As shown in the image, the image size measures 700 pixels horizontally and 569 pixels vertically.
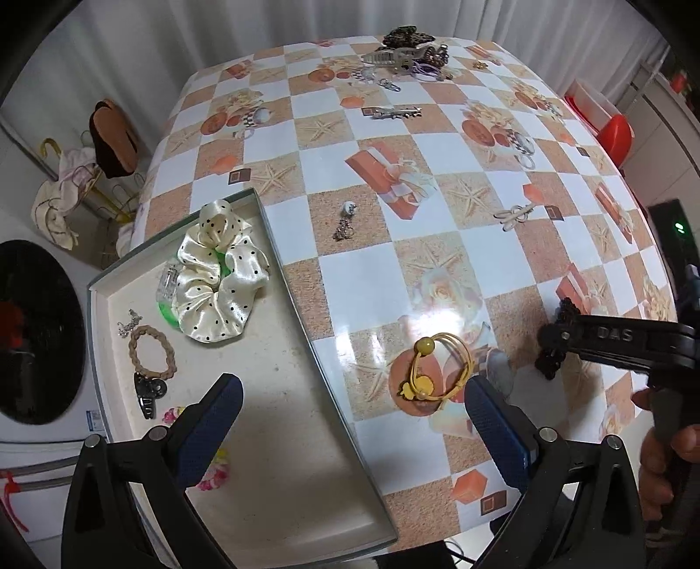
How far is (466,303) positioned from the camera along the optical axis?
0.679 ft

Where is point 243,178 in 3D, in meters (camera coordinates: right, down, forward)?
(-0.113, -0.125, 0.244)

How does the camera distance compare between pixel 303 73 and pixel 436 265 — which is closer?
pixel 436 265

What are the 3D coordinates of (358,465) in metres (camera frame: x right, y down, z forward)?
(0.004, 0.122, 0.172)

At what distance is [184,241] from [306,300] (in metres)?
0.107

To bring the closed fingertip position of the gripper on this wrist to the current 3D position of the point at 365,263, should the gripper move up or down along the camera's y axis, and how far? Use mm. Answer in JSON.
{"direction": "up", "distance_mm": 64}

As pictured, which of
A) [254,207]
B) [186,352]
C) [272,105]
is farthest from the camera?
[272,105]

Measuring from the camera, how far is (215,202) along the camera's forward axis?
6.16 inches

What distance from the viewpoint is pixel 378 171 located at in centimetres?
24.4

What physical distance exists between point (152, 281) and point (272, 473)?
20.5cm

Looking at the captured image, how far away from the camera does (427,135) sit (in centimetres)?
26.1

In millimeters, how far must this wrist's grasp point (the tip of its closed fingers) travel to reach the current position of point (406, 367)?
77

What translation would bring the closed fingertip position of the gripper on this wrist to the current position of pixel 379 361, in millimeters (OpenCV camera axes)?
(20, 12, 65)

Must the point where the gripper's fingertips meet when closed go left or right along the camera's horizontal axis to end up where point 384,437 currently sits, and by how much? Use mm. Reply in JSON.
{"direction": "right", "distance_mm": 23}

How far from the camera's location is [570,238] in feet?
0.736

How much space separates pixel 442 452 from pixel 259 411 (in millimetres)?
143

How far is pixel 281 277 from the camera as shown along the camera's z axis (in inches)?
8.28

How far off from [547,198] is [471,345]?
0.207 m

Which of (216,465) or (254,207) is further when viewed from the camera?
(254,207)

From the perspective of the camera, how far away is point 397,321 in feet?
0.668

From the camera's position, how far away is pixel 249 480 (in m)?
0.164

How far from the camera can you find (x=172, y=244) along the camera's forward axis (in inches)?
8.06

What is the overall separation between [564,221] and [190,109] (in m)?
0.550

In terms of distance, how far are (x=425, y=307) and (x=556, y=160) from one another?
1.002 ft

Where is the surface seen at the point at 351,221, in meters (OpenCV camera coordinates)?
(-0.002, -0.067, 0.228)

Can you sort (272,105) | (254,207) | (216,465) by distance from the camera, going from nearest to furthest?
(216,465)
(254,207)
(272,105)
